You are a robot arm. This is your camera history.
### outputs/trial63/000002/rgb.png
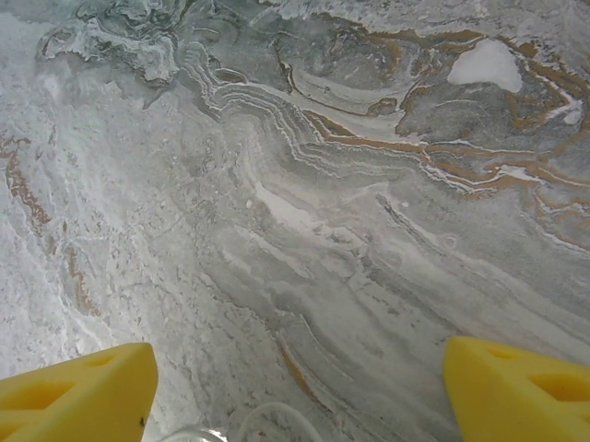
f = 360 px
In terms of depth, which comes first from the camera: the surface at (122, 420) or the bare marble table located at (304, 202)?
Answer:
Of the surface at (122, 420) and the bare marble table located at (304, 202), the camera is closer to the surface at (122, 420).
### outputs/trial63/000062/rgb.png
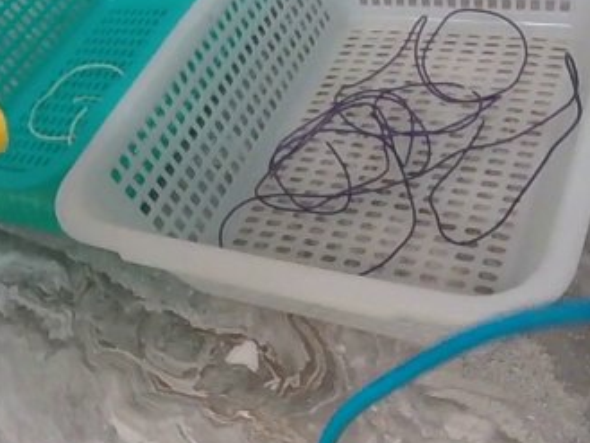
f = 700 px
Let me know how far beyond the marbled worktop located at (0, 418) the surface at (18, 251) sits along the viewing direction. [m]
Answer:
Seen from the camera, the surface at (18, 251) lies further off than the marbled worktop located at (0, 418) by about 0.091 metres.
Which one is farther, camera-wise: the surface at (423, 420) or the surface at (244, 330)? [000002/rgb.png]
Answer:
When the surface at (423, 420) and the surface at (244, 330) are compared by camera distance, the farther is the surface at (244, 330).
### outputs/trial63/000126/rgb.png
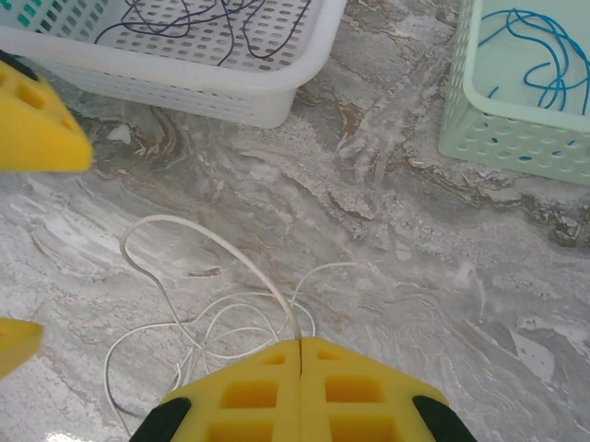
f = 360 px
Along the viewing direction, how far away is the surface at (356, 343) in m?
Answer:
The camera sees the surface at (356, 343) at a depth of 0.249 metres.
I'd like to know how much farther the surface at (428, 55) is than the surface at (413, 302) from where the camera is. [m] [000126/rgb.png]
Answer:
Relative to the camera, the surface at (428, 55) is deeper than the surface at (413, 302) by 0.068 metres.
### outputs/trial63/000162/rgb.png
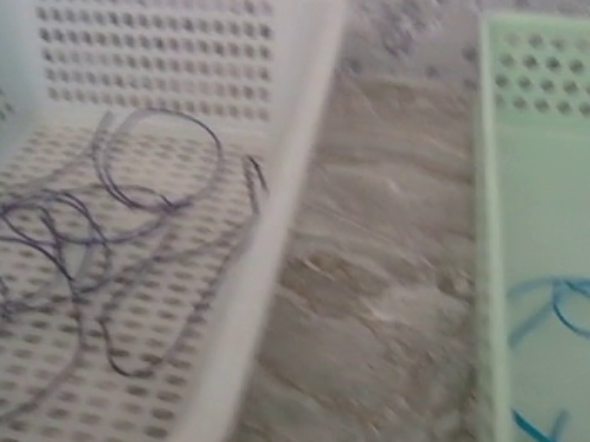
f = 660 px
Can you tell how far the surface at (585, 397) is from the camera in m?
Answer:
The camera depth at the surface at (585, 397) is 0.310 metres.
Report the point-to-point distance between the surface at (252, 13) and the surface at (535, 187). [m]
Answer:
distance from the surface at (252, 13) to the surface at (535, 187) is roughly 0.212 metres
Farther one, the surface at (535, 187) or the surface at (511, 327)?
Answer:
Of the surface at (535, 187) and the surface at (511, 327), the one with the larger depth is the surface at (535, 187).
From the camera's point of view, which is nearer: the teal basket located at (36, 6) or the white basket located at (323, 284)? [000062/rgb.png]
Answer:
Of the teal basket located at (36, 6) and the white basket located at (323, 284), the shallower in depth is the white basket.
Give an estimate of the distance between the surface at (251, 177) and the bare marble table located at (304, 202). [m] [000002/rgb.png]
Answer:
distance from the surface at (251, 177) to the bare marble table located at (304, 202) is roughly 0.023 metres
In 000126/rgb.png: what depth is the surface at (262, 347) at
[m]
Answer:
The camera is separated from the surface at (262, 347) by 0.251 metres.
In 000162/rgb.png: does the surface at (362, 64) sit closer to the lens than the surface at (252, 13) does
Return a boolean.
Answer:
False
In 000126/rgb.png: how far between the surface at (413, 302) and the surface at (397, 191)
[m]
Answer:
The surface at (413, 302) and the surface at (397, 191) are 0.086 metres apart.
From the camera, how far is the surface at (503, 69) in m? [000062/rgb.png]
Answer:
Measured from the camera, the surface at (503, 69) is 0.493 metres away.
